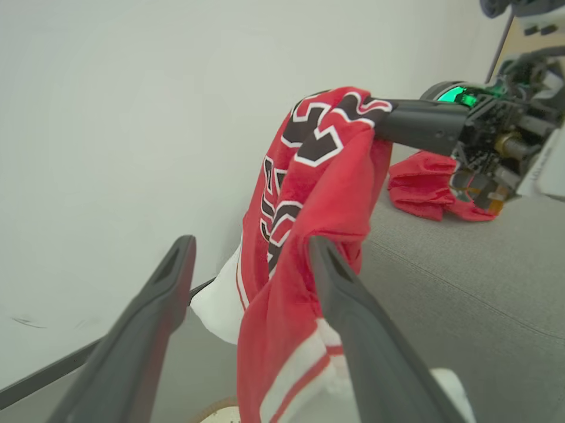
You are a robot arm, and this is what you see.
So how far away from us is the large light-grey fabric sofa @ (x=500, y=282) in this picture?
Around 0.390 m
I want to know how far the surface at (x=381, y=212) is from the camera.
Around 0.500 m
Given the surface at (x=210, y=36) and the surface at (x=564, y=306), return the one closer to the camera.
The surface at (x=564, y=306)
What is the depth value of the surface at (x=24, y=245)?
Around 0.391 m
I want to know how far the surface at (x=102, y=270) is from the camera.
Around 0.502 m
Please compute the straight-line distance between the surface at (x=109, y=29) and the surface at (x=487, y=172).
Around 0.446 m
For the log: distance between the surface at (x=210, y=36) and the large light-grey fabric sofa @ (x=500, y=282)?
Around 0.552 m
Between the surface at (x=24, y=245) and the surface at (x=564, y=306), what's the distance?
Around 0.729 m
